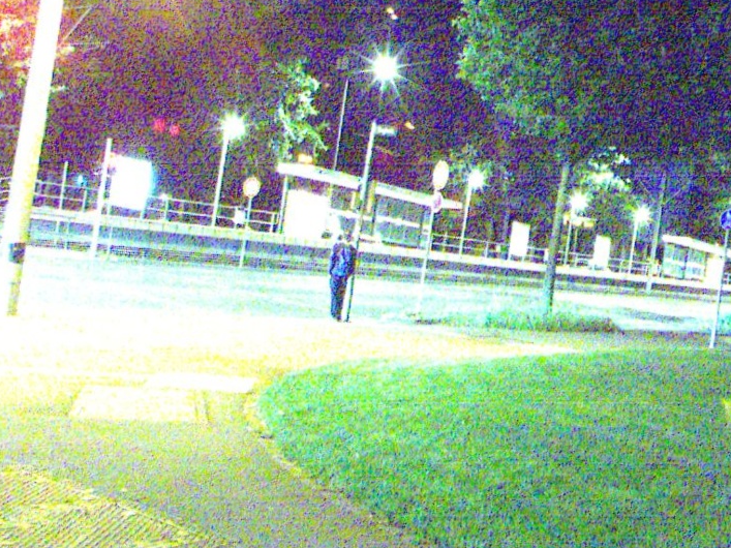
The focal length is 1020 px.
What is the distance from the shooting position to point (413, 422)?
7.33 meters

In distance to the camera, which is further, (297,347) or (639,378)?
(297,347)

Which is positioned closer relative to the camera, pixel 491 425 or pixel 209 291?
pixel 491 425

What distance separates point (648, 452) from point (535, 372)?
9.58 ft

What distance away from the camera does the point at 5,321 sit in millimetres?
13952

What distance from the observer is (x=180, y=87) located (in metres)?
56.1

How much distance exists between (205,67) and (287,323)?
42805mm

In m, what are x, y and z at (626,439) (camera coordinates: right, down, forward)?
(1.66, 1.02, 6.33)

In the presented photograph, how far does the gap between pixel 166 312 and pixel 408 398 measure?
406 inches

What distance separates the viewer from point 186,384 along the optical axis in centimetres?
953

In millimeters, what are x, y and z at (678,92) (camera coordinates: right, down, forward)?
(7218, -4044, 22721)

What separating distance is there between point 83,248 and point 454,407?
2757cm

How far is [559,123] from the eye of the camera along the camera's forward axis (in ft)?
77.9

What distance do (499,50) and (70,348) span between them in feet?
51.4

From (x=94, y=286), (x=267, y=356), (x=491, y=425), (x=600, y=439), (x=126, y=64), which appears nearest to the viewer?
(x=600, y=439)

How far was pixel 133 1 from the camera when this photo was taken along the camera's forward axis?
241ft

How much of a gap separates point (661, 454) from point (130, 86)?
2815 inches

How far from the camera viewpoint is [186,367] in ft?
34.7

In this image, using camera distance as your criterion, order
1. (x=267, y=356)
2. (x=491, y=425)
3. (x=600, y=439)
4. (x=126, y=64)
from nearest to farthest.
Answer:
(x=600, y=439) → (x=491, y=425) → (x=267, y=356) → (x=126, y=64)

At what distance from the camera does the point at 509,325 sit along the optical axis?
2212 cm

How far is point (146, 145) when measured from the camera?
7630cm

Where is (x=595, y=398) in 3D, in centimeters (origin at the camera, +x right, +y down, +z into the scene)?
(170, 89, 741)

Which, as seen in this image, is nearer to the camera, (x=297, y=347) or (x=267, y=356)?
(x=267, y=356)
